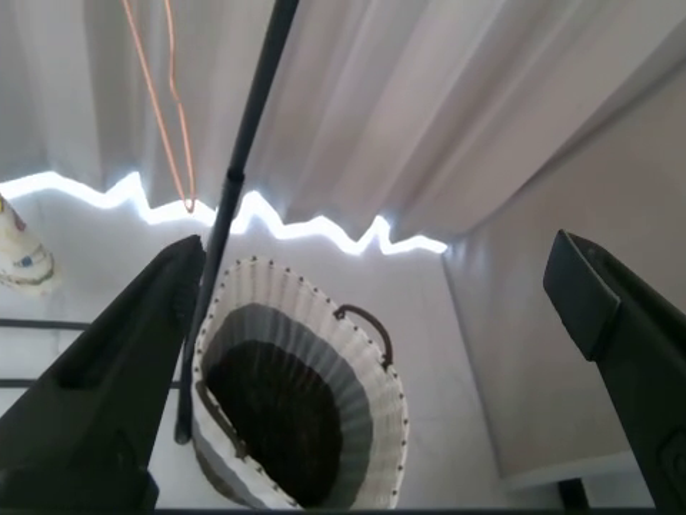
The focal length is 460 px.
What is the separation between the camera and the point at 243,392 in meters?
1.101

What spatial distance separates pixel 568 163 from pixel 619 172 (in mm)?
153

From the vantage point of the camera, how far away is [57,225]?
1209 mm

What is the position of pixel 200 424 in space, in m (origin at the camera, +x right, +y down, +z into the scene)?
(-0.231, 0.270, 0.752)

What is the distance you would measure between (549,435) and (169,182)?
1268 millimetres

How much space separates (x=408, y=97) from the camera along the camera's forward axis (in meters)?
1.113

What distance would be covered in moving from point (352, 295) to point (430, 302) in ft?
0.922

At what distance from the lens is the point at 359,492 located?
2.903 ft

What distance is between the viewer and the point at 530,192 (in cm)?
137.2

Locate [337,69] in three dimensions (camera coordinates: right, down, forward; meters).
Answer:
(-0.011, -0.429, 1.053)

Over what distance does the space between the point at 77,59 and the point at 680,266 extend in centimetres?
140.4

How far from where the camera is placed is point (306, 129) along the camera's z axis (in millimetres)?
1211

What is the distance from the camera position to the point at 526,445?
51.04 inches

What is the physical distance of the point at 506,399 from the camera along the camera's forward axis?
1.370m

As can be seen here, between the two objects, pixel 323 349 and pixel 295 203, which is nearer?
pixel 323 349

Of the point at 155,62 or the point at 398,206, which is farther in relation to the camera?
the point at 398,206

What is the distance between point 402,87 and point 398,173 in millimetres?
282

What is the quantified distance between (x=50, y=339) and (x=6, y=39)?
0.670 m

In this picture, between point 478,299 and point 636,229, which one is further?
point 478,299

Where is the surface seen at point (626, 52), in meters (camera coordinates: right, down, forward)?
(0.624, -0.451, 1.009)

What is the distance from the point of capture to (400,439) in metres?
0.822
